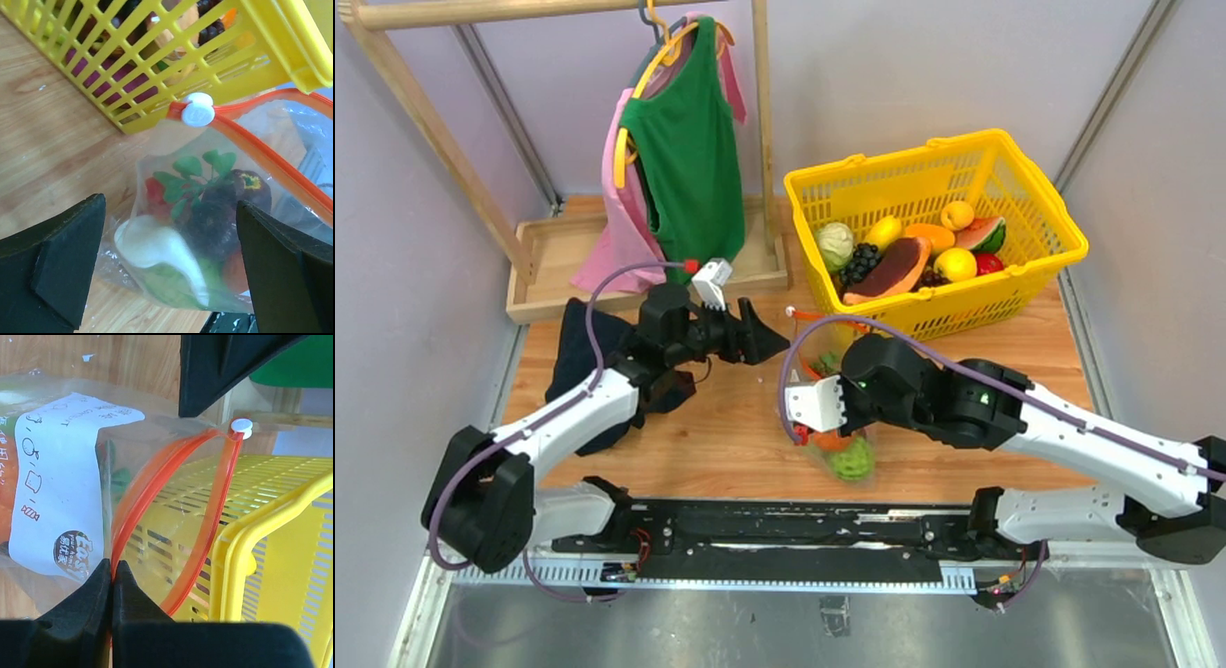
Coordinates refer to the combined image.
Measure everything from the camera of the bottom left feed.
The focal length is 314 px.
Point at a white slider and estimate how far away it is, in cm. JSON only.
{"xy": [241, 427], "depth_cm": 22.9}
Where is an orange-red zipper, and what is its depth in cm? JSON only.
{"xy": [138, 504], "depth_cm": 13.1}
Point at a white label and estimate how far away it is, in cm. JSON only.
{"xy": [62, 495], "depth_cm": 15.6}
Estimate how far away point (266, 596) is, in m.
0.575
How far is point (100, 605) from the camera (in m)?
0.090
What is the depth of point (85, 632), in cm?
6.5
